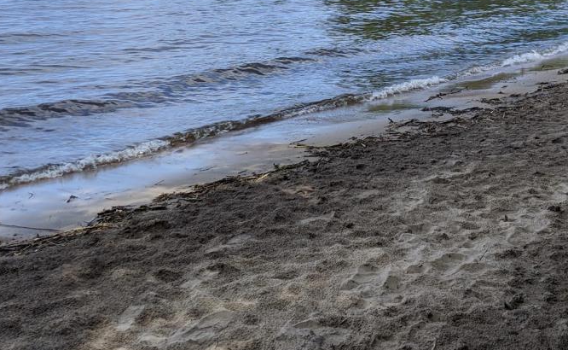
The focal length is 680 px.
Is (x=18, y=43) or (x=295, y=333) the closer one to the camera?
(x=295, y=333)

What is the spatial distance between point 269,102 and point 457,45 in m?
7.27

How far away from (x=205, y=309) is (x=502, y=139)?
15.1 feet

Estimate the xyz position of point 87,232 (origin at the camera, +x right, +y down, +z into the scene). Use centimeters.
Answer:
(-160, 46, 600)

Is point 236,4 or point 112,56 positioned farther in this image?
point 236,4

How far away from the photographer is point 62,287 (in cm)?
485

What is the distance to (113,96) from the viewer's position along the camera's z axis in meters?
12.1

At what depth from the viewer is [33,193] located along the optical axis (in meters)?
7.56

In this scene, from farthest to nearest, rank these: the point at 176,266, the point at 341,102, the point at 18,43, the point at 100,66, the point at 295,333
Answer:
1. the point at 18,43
2. the point at 100,66
3. the point at 341,102
4. the point at 176,266
5. the point at 295,333

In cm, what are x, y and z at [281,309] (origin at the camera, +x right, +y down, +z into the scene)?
(0, 79, 413)

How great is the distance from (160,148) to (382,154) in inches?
118

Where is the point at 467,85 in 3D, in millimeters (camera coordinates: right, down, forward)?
(3287, -1587, 11731)

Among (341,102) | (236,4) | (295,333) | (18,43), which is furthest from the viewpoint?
(236,4)

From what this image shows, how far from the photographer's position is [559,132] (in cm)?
750

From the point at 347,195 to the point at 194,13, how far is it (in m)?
21.1

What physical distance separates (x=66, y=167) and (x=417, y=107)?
500 cm

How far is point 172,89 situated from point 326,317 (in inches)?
366

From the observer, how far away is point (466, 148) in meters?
7.34

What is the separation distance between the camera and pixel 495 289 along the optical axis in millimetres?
4059

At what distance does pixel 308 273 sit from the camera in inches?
181

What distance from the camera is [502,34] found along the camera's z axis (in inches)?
711

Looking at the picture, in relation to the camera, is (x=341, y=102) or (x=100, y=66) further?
(x=100, y=66)

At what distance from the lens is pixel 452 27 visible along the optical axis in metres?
19.5
